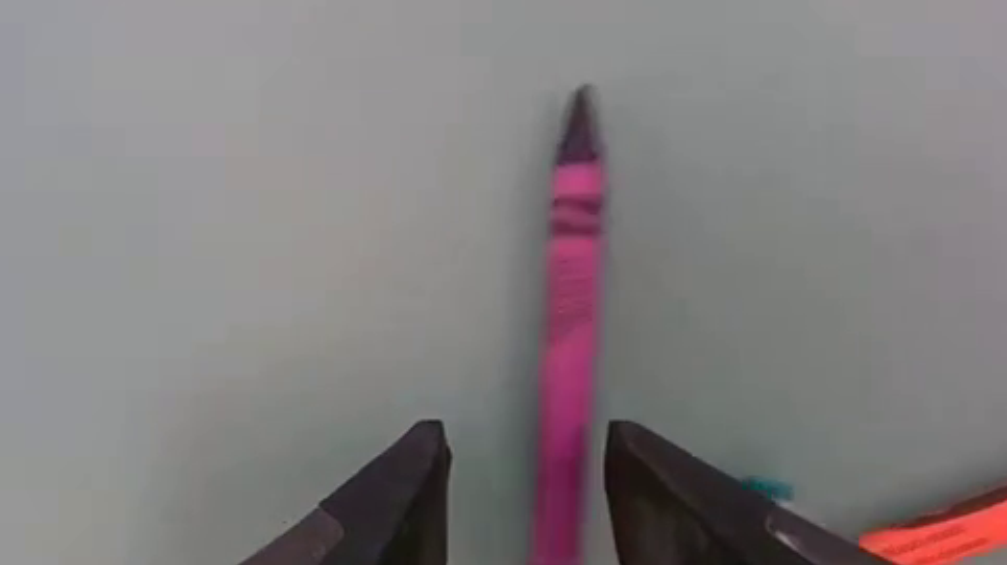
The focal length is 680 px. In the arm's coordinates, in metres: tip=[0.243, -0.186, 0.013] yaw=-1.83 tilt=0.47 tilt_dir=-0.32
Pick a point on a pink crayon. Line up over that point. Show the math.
Pink crayon: pixel (563, 374)
Going straight down, the gripper lands at: (523, 454)
Gap right in the image: about 0.006 m
Gap up in the image: about 0.013 m
Image right, in the arm's axes = (cos(yaw), sin(yaw)) = (cos(-1.83), sin(-1.83)) = (-0.256, -0.967)
Image up, in the arm's axes = (-sin(yaw), cos(yaw)) = (0.967, -0.256)
Move = gap right * image right + gap up * image up = 0.006 * (-0.256, -0.967) + 0.013 * (0.967, -0.256) = (0.011, -0.009) m
Goal = tip + move = (0.243, -0.186) + (0.011, -0.009) = (0.254, -0.195) m
Distance to move = sqrt(0.011^2 + (-0.009)^2) = 0.014 m
Already lined up (within 0.02 m)? 0.014 < 0.02, so yes
